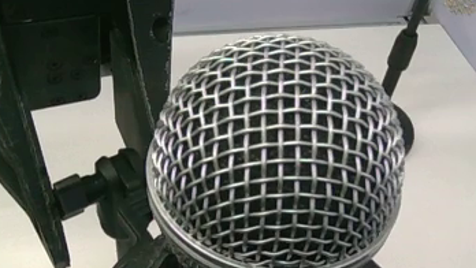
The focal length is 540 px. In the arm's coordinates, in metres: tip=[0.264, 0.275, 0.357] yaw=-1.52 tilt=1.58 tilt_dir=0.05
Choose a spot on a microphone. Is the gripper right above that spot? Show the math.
Microphone: at (274, 167)
Going straight down, the gripper lands at: (256, 252)
Gap right in the picture ≈ -0.005 m (measured parallel to the ground, though from here the point appears right of the landing spot)
Gap up in the picture ≈ -0.018 m (measured parallel to the ground, though from here the point appears above the landing spot)
Picture right, in the arm's axes = (cos(yaw), sin(yaw)) = (cos(-1.52), sin(-1.52)) = (0.051, -0.999)
Picture up, in the arm's axes = (-sin(yaw), cos(yaw)) = (0.999, 0.051)
Move = gap right × picture right + gap up × picture up = -0.005 × (0.051, -0.999) + (-0.018) × (0.999, 0.051) = (-0.018, 0.004) m
Goal = tip + move = (0.264, 0.275) + (-0.018, 0.004) = (0.246, 0.279) m
Distance to move = √((-0.018)² + 0.004²) = 0.018 m
Lined up (within 0.02 m)? 0.018 < 0.02, so yes
